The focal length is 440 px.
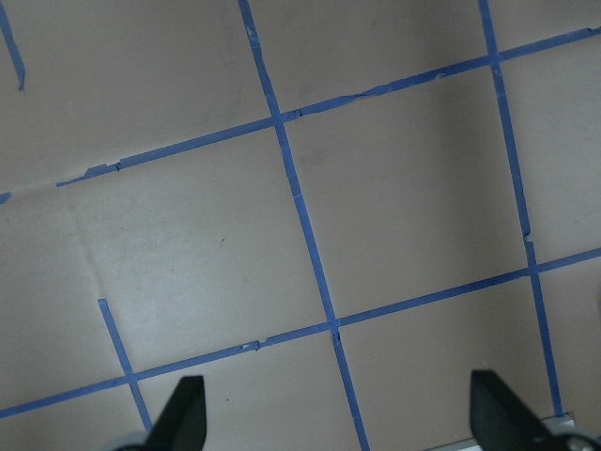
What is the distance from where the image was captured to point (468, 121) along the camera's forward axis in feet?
1.55

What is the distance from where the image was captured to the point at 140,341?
1.676 ft

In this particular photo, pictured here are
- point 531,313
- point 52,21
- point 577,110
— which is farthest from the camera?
point 531,313

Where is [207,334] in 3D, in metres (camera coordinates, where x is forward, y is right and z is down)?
(0.512, -0.111, 0.127)

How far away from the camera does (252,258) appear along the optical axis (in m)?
0.50

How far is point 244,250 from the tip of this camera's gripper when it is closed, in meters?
0.34

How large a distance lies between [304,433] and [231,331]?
16.1 centimetres

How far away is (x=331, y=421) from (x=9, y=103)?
51.3 cm

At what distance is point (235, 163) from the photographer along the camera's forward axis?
18.75 inches

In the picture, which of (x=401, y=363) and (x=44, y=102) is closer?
(x=44, y=102)

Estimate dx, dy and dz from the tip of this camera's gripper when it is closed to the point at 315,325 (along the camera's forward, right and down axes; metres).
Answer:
(0.354, 0.005, 0.058)

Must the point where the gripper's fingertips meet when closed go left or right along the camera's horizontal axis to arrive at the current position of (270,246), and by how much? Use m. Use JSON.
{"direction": "left", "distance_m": 0.047}

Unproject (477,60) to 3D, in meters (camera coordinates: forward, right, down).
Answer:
(0.462, 0.187, -0.176)

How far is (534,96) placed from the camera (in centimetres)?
47.1

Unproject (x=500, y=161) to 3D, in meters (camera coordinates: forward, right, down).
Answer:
(0.483, 0.220, -0.073)

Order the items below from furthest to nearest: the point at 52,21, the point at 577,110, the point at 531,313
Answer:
1. the point at 531,313
2. the point at 577,110
3. the point at 52,21

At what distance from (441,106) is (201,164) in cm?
26.7

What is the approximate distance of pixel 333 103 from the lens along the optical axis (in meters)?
0.47

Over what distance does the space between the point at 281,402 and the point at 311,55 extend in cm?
40.2

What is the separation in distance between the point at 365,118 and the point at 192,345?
32.7cm

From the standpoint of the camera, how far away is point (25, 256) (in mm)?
489

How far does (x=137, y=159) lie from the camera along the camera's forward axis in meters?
0.47

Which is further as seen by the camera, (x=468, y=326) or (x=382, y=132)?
(x=468, y=326)

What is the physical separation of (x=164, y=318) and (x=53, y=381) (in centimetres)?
15.6

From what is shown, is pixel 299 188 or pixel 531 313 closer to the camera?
pixel 299 188

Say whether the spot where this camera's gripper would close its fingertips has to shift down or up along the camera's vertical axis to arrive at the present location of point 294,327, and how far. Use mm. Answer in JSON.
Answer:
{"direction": "down", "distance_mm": 61}

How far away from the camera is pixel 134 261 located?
494 mm
